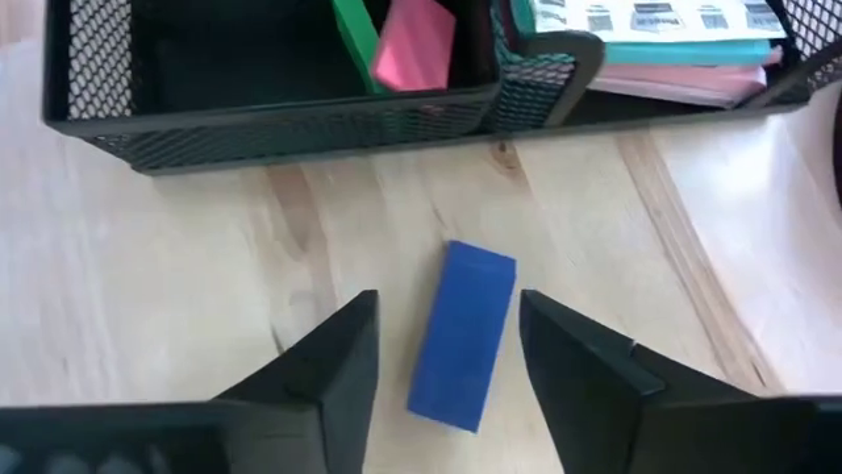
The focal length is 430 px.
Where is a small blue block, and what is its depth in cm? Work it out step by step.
Pixel: (463, 333)
Edge pixels: (441, 422), (484, 249)
Apparent span = √((484 − 441)² + (422 − 249)²) = 178 px
Actual span ≈ 4.8 cm
Distance from the camera = focal length × actual span / apparent span = 430 × 4.8 / 178 = 11.6 cm
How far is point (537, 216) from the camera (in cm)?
12.9
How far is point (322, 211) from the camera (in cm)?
12.8
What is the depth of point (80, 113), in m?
0.10
